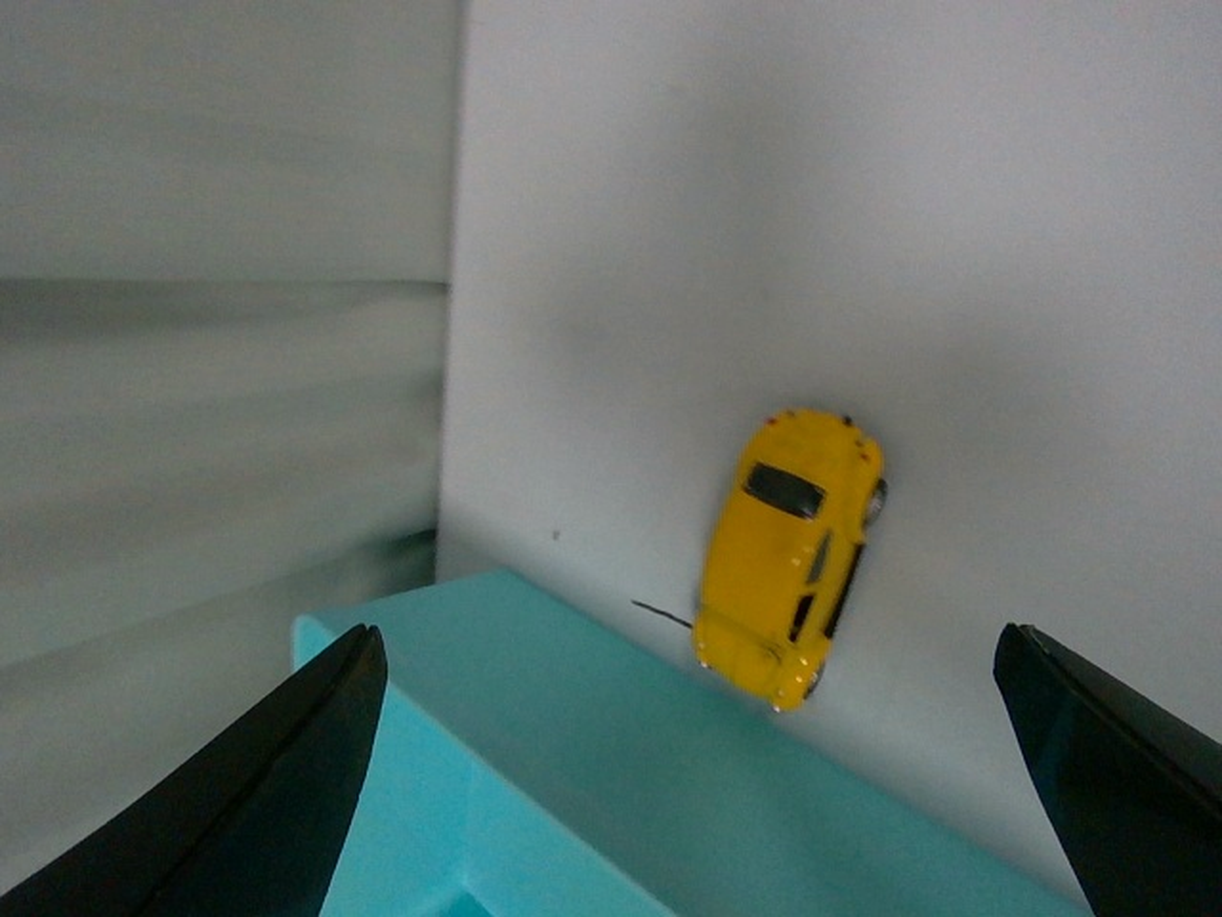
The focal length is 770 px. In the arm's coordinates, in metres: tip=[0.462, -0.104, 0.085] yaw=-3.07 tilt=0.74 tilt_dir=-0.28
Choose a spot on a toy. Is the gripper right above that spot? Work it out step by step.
Toy: at (787, 554)
Where the gripper would land: (1006, 426)
Offset right in the image: about -0.046 m
Offset up in the image: about -0.042 m
Image right, in the arm's axes = (cos(yaw), sin(yaw)) = (cos(-3.07), sin(-3.07)) = (-0.997, -0.072)
Image up, in the arm's axes = (-sin(yaw), cos(yaw)) = (0.072, -0.997)
Move = offset right * image right + offset up * image up = -0.046 * (-0.997, -0.072) + (-0.042) * (0.072, -0.997) = (0.043, 0.045) m
New position = tip + move = (0.462, -0.104) + (0.043, 0.045) = (0.505, -0.059) m
Distance to move = sqrt(0.043^2 + 0.045^2) = 0.062 m
Lined up (within 0.02 m)? 0.062 >= 0.02, so no
